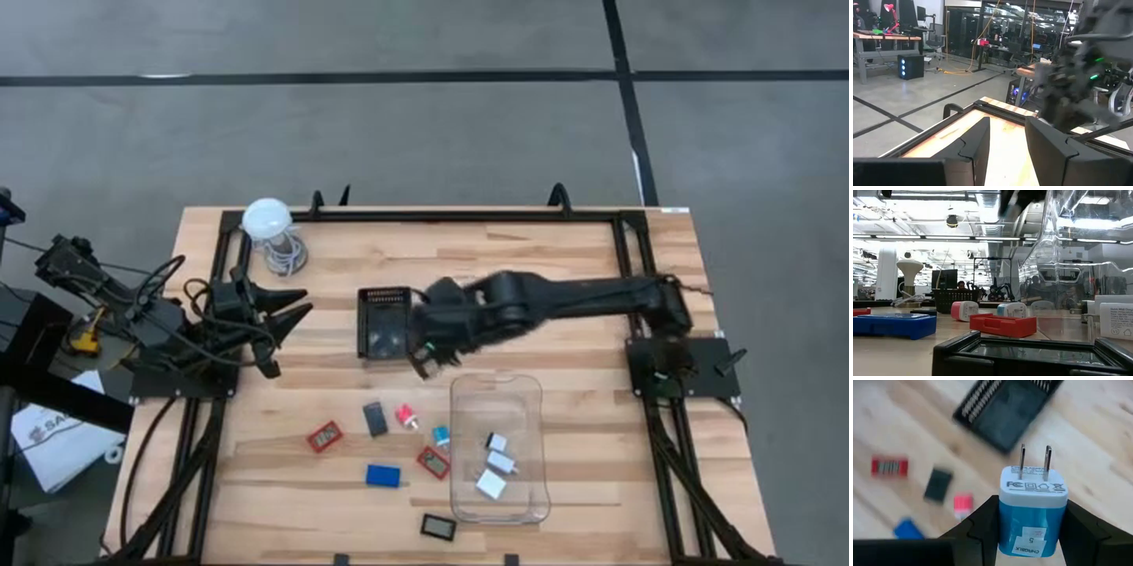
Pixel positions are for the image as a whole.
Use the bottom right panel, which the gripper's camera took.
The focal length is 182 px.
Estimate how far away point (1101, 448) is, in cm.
31.4
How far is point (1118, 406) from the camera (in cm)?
31.5
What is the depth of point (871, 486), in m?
0.353
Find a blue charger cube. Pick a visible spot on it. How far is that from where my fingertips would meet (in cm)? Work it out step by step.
Where the fingertips would meet: at (1028, 503), depth: about 10.9 cm
Blue charger cube: at (1033, 511), depth: about 8.1 cm
Forward = object depth - fingertip depth = 8.1 - 10.9 = -2.8 cm
Right of the fingertips: about -0.1 cm
Down from the fingertips: about -0.1 cm
Straight-line distance = sqrt(forward^2 + right^2 + down^2) = sqrt((-2.8)^2 + (-0.1)^2 + (-0.1)^2) = 2.8 cm
